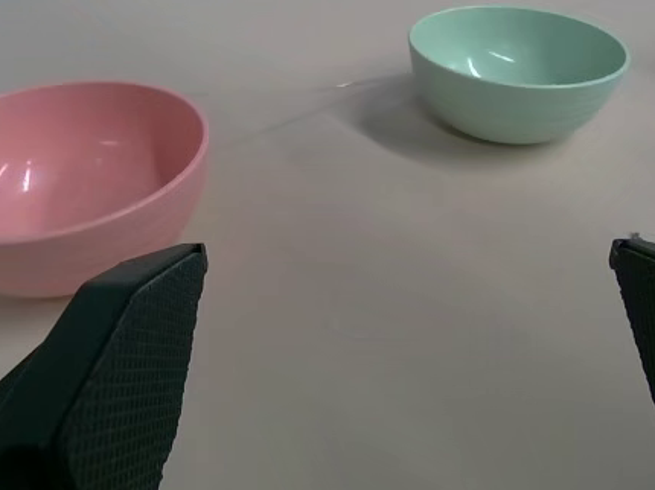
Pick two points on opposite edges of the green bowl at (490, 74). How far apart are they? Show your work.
Real size ≈ 12.0 cm
Edges: (413, 74), (623, 74)
Apparent size = 623 - 413 = 210 px
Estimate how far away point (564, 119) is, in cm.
34.4
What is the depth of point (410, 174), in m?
0.34
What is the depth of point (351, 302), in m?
0.26
